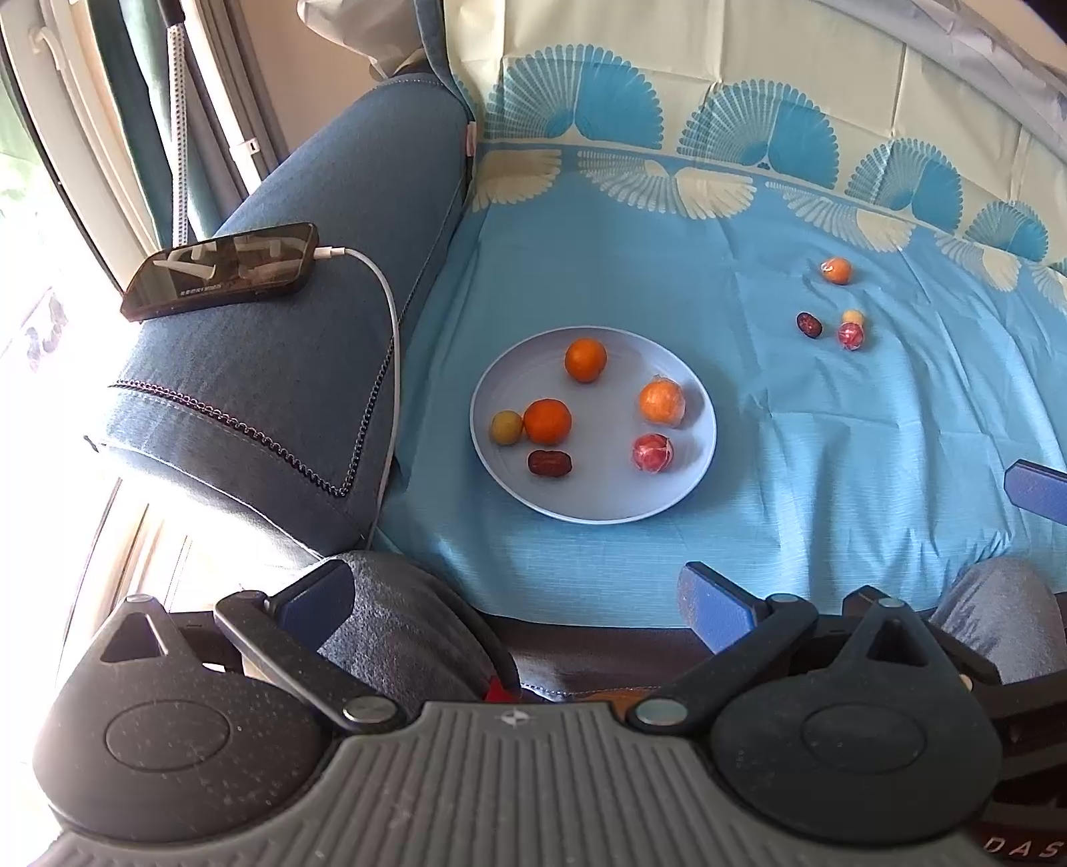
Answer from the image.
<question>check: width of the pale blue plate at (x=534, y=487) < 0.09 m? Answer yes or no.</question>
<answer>No.</answer>
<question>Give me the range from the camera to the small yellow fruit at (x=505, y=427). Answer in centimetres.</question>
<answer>39.4</answer>
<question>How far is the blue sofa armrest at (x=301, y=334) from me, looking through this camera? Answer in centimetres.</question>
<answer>31.0</answer>
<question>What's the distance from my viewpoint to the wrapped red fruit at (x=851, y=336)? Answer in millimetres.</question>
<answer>444</answer>
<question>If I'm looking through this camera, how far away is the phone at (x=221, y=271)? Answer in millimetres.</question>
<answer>304</answer>
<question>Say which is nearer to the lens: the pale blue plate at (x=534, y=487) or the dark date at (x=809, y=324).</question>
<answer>pale blue plate</answer>
